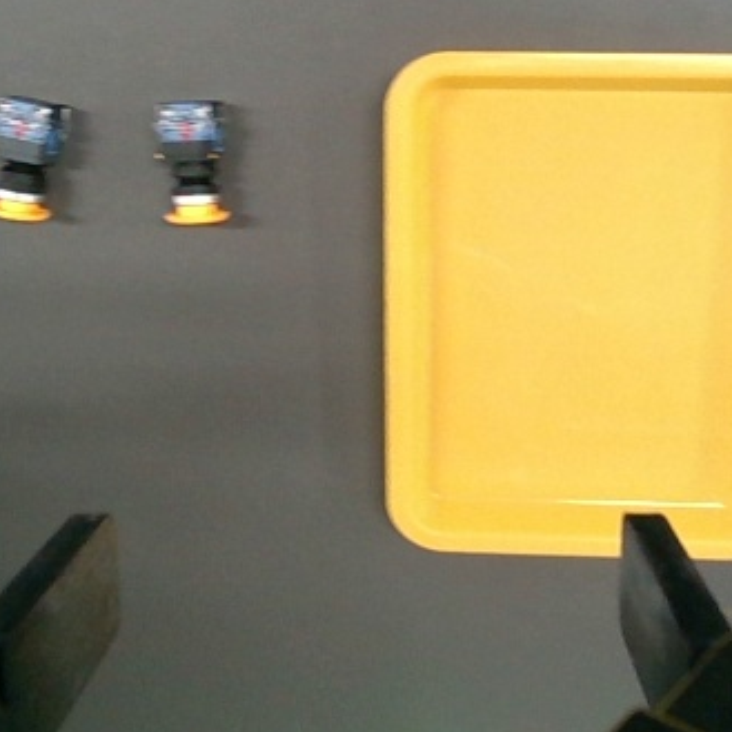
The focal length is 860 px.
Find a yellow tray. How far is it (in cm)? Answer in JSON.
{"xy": [608, 216], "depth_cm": 56.0}
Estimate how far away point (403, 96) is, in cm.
52.1
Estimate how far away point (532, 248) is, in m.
0.568
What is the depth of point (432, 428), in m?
0.599
